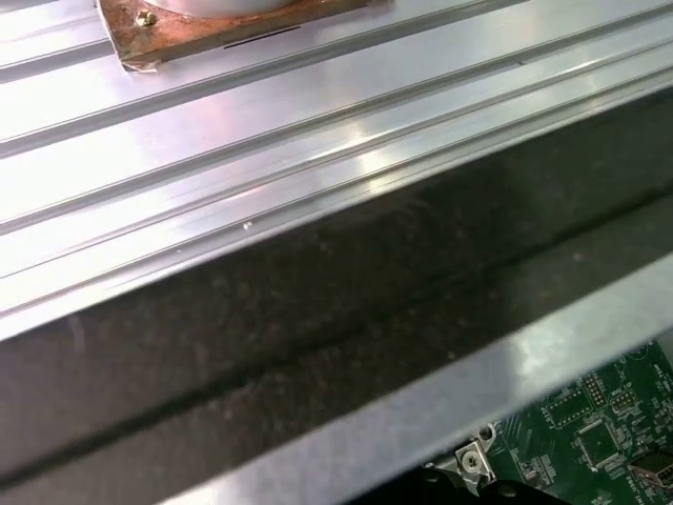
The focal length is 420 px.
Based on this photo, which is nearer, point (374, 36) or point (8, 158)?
point (8, 158)

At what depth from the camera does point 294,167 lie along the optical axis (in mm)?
216

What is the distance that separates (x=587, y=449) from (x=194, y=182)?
0.220 m

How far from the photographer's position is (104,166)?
0.670 feet

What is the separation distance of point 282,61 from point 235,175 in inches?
2.79

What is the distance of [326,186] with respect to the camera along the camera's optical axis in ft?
0.710

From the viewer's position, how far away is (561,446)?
178 millimetres

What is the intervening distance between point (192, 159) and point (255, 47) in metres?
0.073

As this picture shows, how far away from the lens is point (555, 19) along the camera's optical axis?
10.02 inches

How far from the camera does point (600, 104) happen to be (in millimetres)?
247

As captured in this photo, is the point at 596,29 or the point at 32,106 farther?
the point at 596,29

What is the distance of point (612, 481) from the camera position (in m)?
0.177

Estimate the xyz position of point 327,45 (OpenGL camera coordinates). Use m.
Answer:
(-0.005, 0.119, -0.232)

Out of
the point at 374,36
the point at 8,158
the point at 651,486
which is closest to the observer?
the point at 651,486

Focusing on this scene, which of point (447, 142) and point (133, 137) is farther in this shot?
point (447, 142)

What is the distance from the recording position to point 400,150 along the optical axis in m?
0.225

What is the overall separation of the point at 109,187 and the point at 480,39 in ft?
0.730

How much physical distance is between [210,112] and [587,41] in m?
0.232

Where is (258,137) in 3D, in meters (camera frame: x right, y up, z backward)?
(-0.041, 0.063, -0.217)

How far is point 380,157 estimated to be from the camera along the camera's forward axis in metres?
0.223

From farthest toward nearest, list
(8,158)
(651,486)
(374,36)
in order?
(374,36) → (8,158) → (651,486)

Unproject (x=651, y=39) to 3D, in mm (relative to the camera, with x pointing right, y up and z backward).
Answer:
(199, 138, -261)

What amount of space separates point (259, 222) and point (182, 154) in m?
0.053
